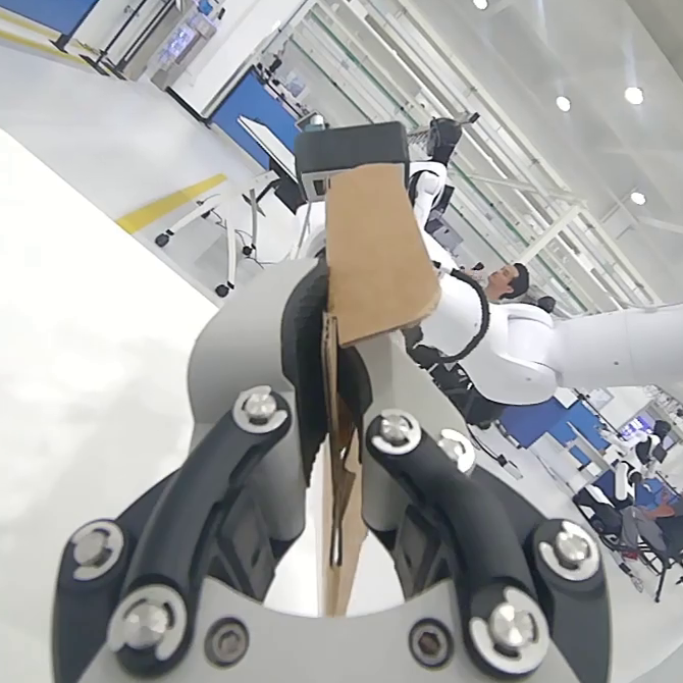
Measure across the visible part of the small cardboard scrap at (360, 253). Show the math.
True size: about 2.4 cm
Endpoints: (328, 263), (420, 235)
Size in the image = sqrt((420 - 328)^2 + (263 - 235)^2) = 96 px
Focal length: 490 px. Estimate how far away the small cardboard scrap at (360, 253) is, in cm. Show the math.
Depth = focal length * true size / size in the image = 490 * 2.4 / 96 = 12.2 cm
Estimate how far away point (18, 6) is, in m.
3.081
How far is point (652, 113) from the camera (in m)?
4.973
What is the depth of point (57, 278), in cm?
49.1
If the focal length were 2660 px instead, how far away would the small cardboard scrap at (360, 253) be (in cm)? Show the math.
Depth = focal length * true size / size in the image = 2660 * 2.4 / 96 = 66.5 cm
